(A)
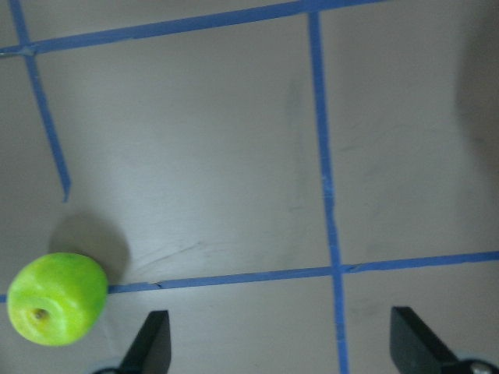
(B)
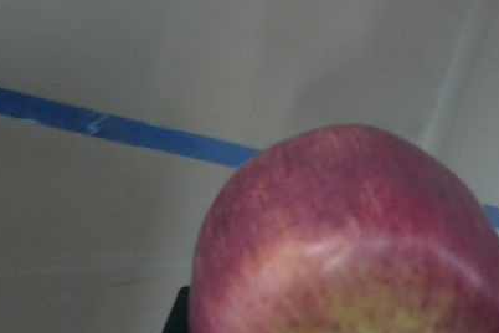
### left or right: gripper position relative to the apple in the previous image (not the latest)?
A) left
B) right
B)

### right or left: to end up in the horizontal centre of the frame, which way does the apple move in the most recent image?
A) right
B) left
B)

